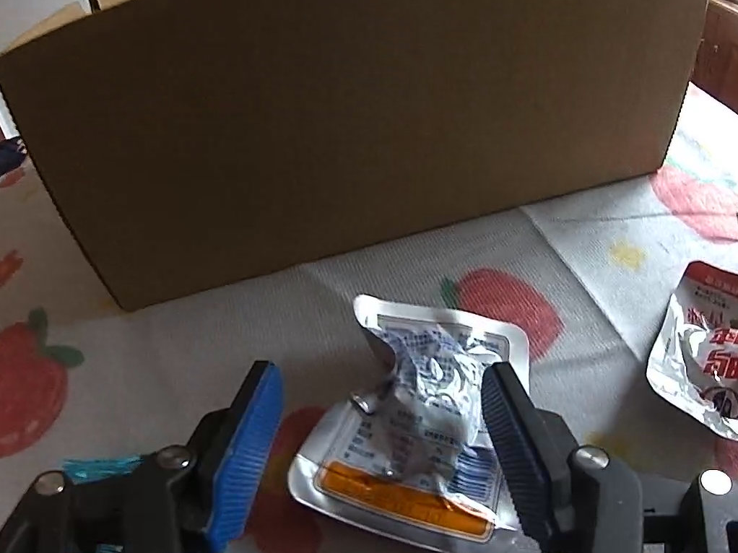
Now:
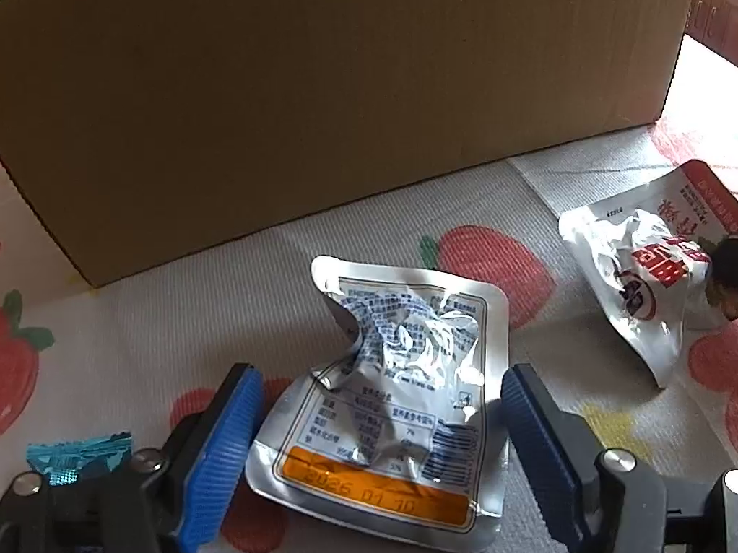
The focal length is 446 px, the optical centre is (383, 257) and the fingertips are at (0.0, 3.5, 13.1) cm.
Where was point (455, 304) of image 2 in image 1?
[480, 341]
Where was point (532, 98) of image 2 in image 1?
[544, 151]
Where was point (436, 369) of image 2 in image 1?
[463, 397]
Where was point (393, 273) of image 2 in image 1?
[426, 312]
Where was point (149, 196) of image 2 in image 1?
[189, 229]
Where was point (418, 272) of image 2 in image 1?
[447, 312]
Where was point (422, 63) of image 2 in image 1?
[447, 119]
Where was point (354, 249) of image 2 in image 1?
[380, 288]
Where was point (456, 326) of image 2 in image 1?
[481, 361]
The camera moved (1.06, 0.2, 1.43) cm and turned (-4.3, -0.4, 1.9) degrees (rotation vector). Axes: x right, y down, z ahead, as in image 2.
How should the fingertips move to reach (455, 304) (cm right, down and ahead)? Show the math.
Match in image 1: (480, 341)
Lens distortion: too large to triangulate
Estimated depth: about 13.3 cm
Right of the camera = (x - centre x) * depth / focal length = (455 - 383) * 13.3 / 446 = 2.1 cm
Down from the camera = (y - centre y) * depth / focal length = (304 - 257) * 13.3 / 446 = 1.4 cm
From the fingertips = (right, down, depth) - fingertips = (2.1, 1.4, 13.3) - (0.0, 3.5, 13.1) = (2.1, -2.1, 0.2) cm
Between the fingers? no
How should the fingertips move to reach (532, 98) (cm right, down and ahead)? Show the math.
Match in image 1: (544, 151)
Lens distortion: too large to triangulate
Estimated depth: about 16.9 cm
Right of the camera: about 6.2 cm
Down from the camera: about -6.6 cm
From the fingertips = (right, down, depth) - fingertips = (6.2, -6.6, 16.9) - (0.0, 3.5, 13.1) = (6.2, -10.1, 3.8) cm
Between the fingers? no
